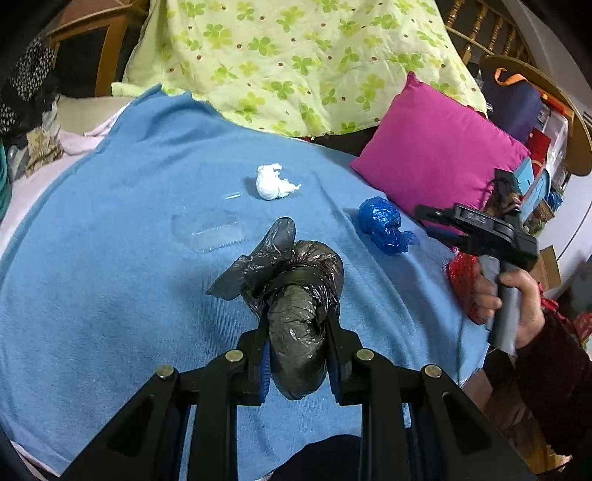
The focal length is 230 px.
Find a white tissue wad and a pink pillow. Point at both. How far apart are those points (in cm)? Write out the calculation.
White tissue wad: at (273, 181), depth ≈ 33.6 cm
Pink pillow: at (437, 154), depth ≈ 42.4 cm
Offset across the image ≈ 38.9 cm
Depth offset = 42.4 - 33.6 = 8.8 cm
Straight-line distance = sqrt(offset across the image^2 + depth offset^2) = sqrt(38.9^2 + 8.8^2) = 39.9 cm
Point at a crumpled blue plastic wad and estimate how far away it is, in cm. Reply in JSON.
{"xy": [383, 224], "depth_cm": 33.9}
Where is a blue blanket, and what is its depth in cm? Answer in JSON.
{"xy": [111, 259], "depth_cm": 18.3}
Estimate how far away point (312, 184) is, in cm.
43.9
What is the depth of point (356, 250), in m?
0.318
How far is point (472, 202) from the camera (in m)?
0.405
